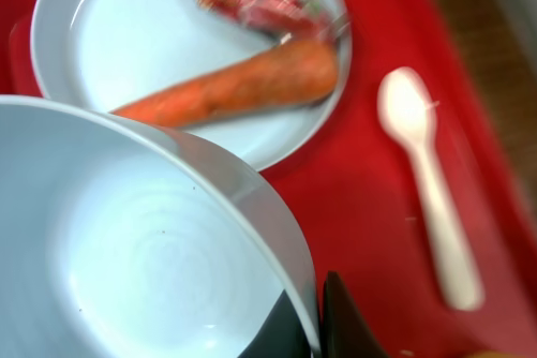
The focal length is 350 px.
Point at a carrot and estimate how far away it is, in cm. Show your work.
Location: (287, 77)
Endpoints: (131, 103), (337, 64)
Size in the image = √((337 - 131)² + (103 - 64)²) = 210 px
True size ≈ 12.2 cm
Depth = focal length × true size / size in the image = 350 × 12.2 / 210 = 20.3 cm
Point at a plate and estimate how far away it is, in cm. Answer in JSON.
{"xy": [128, 38], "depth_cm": 23.3}
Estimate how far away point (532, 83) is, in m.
0.269
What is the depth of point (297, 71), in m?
0.202
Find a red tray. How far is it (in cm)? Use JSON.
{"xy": [344, 184], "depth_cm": 22.9}
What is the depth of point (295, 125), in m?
0.229
